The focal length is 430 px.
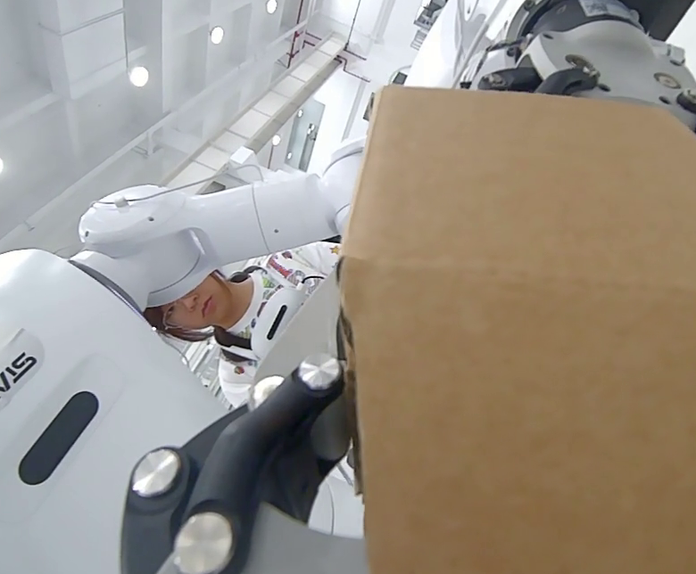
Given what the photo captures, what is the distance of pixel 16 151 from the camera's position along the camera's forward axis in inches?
160.15

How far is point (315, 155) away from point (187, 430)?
21.354 feet

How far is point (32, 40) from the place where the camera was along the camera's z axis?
3744mm

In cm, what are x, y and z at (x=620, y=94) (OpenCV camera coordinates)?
(10.5, -7.5, 14.5)

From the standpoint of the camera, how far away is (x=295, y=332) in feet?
0.32

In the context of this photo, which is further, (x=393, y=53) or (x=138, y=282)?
(x=393, y=53)

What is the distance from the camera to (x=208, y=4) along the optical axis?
483.9 cm

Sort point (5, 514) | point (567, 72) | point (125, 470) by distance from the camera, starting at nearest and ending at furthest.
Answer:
point (567, 72), point (5, 514), point (125, 470)

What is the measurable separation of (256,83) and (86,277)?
6.64 meters

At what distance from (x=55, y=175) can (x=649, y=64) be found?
5.53 meters

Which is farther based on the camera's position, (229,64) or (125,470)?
(229,64)

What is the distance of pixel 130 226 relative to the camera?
0.49 m

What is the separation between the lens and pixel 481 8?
0.763 feet

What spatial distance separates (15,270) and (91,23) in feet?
16.42

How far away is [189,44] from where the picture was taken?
16.656 ft

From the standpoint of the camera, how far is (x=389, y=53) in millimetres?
6093

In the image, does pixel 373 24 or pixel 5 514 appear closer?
pixel 5 514

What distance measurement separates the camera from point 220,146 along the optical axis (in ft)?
19.73

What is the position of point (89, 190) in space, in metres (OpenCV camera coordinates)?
(-2.884, -1.095, 4.811)

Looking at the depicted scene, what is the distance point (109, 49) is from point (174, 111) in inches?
44.92

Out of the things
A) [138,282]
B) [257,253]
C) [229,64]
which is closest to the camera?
[138,282]

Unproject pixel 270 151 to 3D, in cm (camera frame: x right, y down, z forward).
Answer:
(-118.2, -207.5, 630.5)

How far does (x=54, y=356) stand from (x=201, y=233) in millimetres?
234
